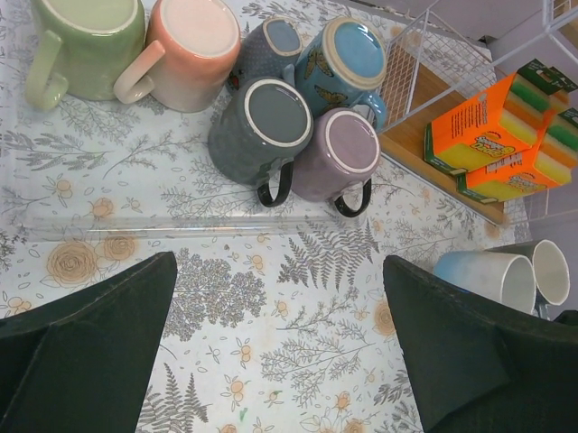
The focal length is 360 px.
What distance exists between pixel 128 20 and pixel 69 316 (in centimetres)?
28.8

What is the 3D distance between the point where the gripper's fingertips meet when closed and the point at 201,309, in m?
0.235

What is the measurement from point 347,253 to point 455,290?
35.1 centimetres

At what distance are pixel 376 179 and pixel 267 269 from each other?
0.211m

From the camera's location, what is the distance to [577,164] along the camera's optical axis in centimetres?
47.2

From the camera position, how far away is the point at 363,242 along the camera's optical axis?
467 mm

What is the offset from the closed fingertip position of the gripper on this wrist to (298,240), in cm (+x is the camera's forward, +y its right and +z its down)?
(27.4, 2.1, 0.7)

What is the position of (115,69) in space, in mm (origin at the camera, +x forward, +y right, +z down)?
(313, -149, -134)

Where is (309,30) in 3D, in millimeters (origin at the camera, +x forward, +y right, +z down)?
(496, 39, -268)

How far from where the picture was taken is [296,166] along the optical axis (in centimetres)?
40.1

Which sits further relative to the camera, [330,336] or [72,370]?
[330,336]

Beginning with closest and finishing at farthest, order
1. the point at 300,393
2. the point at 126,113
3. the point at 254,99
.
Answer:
the point at 254,99, the point at 126,113, the point at 300,393

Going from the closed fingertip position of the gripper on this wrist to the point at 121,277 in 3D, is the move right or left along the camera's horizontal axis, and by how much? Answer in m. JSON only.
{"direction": "left", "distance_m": 0.049}

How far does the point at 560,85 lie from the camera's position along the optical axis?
1.447ft

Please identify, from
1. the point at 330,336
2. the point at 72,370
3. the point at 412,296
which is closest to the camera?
the point at 72,370

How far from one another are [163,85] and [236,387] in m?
0.312

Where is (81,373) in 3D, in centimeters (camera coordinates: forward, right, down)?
(8.1, -4.6, 3.5)

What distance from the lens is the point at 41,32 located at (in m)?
0.277

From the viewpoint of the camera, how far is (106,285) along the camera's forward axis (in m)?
0.105

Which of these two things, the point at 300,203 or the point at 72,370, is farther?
the point at 300,203

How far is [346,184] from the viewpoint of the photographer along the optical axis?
0.388 metres

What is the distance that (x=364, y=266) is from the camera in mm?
460

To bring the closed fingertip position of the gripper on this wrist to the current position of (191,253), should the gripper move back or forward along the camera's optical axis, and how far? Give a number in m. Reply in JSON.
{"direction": "forward", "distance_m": 0.215}

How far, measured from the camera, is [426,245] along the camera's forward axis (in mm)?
517

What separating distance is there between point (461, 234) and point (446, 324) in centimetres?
52.1

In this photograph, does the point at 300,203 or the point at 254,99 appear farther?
the point at 300,203

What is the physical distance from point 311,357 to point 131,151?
0.296 m
